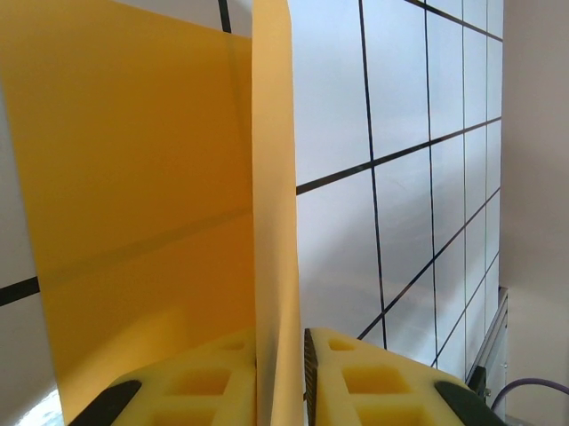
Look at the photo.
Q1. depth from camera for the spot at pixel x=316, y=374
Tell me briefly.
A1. The depth is 71 mm.

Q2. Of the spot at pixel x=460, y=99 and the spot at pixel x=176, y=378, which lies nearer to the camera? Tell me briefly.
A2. That's the spot at pixel x=176, y=378.

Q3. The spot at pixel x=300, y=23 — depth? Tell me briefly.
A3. 151 mm or so.

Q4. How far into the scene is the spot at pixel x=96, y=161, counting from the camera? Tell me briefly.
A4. Looks like 93 mm.

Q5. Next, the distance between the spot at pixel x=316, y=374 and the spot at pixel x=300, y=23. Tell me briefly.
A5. ~141 mm

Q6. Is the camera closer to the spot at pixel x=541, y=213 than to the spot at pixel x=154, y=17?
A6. nope

